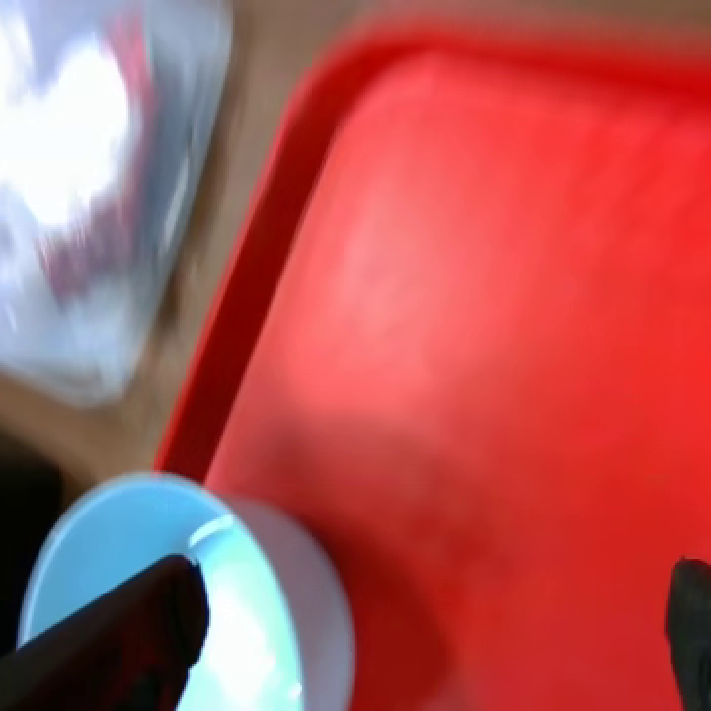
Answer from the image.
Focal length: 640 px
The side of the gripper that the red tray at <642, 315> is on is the right.
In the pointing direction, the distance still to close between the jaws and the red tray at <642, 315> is 10 cm.
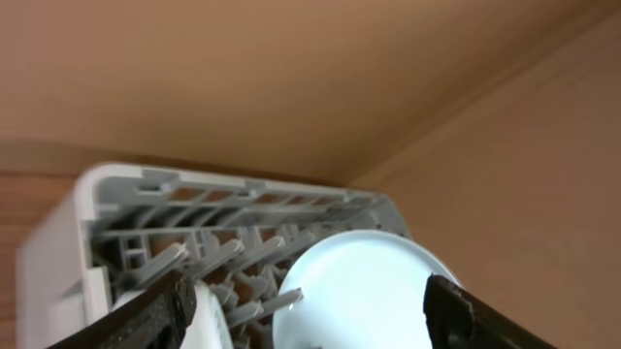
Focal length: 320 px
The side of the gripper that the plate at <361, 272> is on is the right.
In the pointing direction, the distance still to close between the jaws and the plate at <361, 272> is 17 cm.
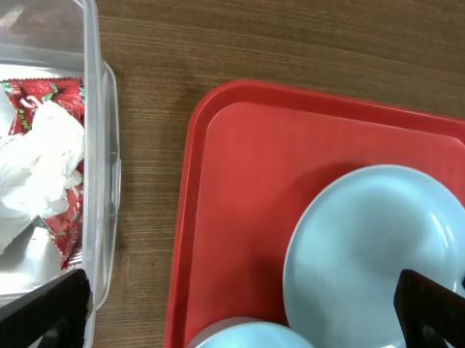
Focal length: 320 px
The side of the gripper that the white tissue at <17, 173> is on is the left.
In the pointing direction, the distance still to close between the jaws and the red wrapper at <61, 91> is 14 cm.
